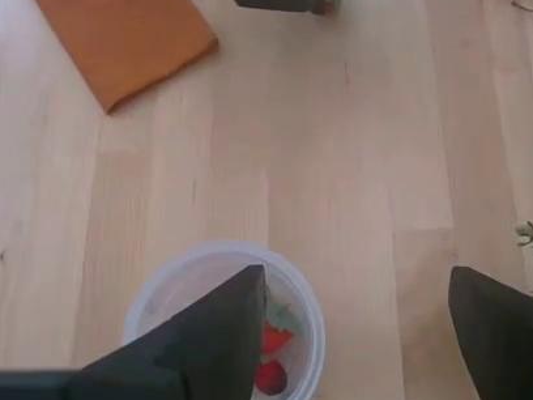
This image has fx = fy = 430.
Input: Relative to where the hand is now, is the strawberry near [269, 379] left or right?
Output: Left.
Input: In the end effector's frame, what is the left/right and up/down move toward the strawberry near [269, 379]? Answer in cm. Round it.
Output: 4 centimeters to the left and 14 centimeters down.
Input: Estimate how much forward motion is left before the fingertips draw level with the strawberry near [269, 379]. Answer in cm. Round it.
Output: 13 centimeters.
